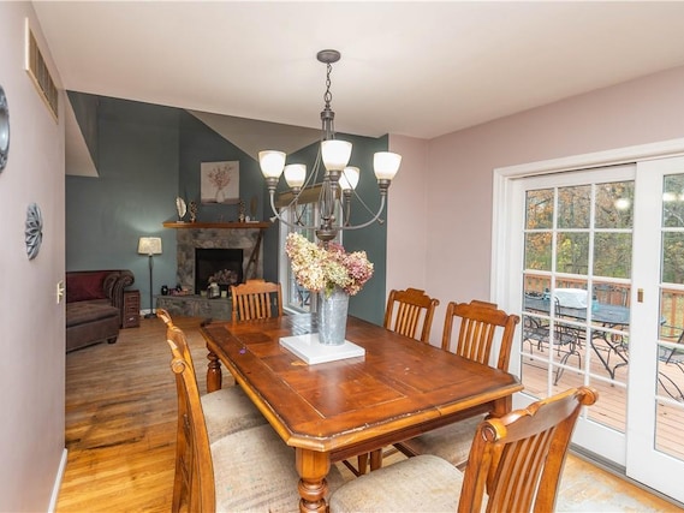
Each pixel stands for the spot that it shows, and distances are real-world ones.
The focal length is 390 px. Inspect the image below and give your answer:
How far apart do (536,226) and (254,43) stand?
2240 mm

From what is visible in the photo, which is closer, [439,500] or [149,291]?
[439,500]

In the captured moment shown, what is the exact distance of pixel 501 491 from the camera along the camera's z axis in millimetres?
995

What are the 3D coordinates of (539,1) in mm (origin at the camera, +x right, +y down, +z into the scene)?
(764, -988, 1516)

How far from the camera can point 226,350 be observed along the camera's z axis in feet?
6.36

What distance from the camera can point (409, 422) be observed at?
128 cm

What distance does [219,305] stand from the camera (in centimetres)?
626

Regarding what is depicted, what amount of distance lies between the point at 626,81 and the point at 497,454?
2.31m

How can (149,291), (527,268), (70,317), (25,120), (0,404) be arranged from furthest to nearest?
(149,291)
(70,317)
(527,268)
(25,120)
(0,404)

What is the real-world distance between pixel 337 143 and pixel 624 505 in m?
2.37

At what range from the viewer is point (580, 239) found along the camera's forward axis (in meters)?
2.57

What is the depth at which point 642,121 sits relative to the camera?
2.18 meters

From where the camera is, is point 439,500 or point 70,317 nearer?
point 439,500

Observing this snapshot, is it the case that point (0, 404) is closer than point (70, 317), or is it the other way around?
point (0, 404)

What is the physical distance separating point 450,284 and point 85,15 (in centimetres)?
296

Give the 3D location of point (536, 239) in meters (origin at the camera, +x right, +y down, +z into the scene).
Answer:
(1.42, -0.12, 2.85)

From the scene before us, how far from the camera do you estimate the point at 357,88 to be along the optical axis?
2.38 metres

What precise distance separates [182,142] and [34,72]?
567cm

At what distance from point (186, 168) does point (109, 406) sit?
470 cm

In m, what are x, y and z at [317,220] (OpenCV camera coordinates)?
(-0.31, -0.46, 4.97)

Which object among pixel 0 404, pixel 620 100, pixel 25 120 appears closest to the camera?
pixel 0 404

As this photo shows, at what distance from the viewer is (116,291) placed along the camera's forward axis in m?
5.43

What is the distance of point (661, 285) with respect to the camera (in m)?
2.17
